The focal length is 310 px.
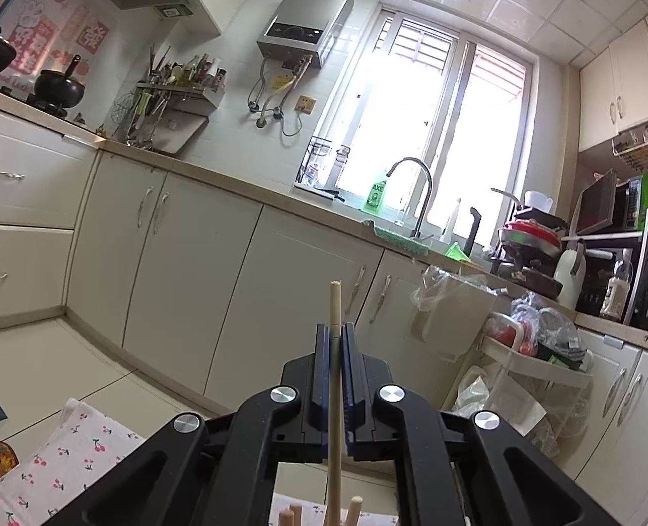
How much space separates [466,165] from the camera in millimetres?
1472

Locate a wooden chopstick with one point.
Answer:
(334, 410)

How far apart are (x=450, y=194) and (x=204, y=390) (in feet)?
4.658

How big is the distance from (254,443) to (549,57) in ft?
7.685

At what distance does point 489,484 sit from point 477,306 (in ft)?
2.486

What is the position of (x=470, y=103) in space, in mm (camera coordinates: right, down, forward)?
(838, -911, 1467)

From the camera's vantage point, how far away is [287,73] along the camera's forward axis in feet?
4.530

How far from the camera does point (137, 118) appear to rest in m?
1.301

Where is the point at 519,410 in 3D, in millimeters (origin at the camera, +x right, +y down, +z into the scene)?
(482, 370, 594)

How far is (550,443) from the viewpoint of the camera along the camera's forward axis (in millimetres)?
547

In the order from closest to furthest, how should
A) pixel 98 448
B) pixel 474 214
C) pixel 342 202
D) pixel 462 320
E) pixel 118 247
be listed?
1. pixel 98 448
2. pixel 462 320
3. pixel 118 247
4. pixel 474 214
5. pixel 342 202

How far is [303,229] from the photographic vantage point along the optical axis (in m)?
0.882

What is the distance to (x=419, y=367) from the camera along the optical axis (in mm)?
841

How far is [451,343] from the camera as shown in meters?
0.737

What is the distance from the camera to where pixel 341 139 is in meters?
1.514

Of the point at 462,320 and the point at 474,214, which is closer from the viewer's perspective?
the point at 462,320

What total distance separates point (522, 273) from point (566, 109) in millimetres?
1234

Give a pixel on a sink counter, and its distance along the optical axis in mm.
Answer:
[330,216], 874 mm

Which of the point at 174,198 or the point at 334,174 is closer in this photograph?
the point at 174,198
